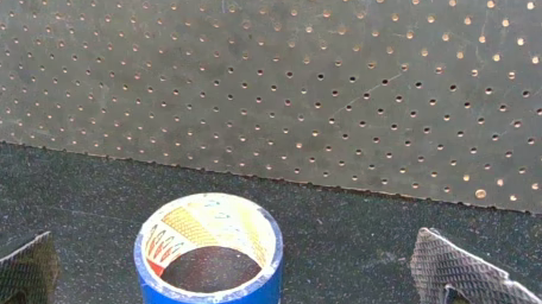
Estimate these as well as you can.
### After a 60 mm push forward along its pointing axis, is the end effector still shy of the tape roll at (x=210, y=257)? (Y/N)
Y.

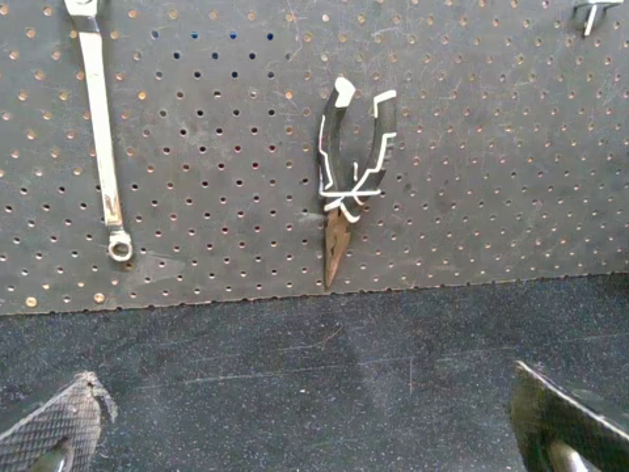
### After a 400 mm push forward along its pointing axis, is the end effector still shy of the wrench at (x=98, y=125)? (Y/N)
N.

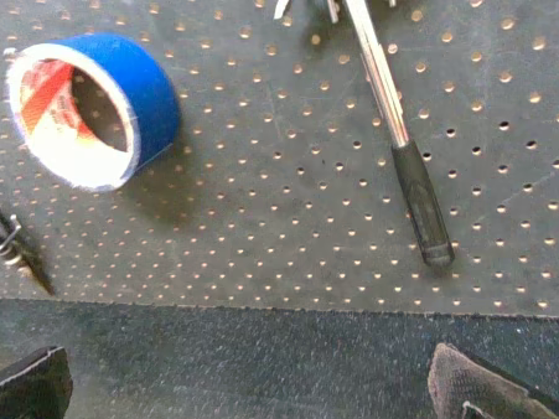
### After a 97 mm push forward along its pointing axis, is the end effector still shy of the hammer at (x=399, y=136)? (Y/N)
Y.

